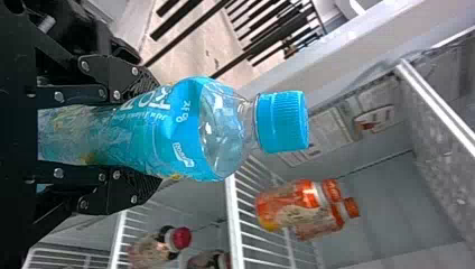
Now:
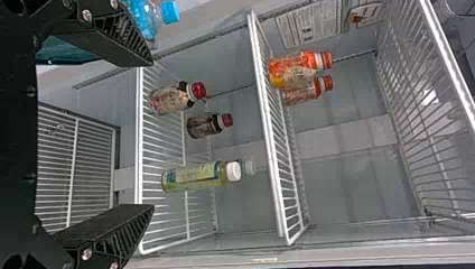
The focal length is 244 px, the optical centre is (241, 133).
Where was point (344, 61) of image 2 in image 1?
[374, 166]
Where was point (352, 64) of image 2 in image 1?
[386, 169]
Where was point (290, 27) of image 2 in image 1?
hidden
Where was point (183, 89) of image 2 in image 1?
[161, 239]
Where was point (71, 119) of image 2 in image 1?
[82, 256]
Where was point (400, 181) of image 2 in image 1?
out of view
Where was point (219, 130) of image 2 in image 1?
out of view
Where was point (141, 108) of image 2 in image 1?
[114, 267]
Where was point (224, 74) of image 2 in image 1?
hidden
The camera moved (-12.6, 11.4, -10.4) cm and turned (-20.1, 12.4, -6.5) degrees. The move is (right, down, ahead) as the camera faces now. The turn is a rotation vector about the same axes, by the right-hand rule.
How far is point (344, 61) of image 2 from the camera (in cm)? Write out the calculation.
In image 1: (374, 166)
Lens distortion: small
With the camera's turn undone = (374, 166) rotated by (20.1, -12.4, 6.5) degrees = (313, 91)
Shift in x = 313 - 344 = -31 px
Pixels from centre = 313 - 241 = 72 px
Depth = (focal length * move right - pixels from centre * move ahead) / shift = (244 * (-12.6) - 72 * (-10.4)) / (-31) = (-3074.4 - (-748.8)) / (-31) = -2325.6 / (-31) = 75.0 cm
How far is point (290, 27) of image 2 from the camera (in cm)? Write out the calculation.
In image 1: hidden, so can't triangulate
Estimated depth ~ 57.6 cm
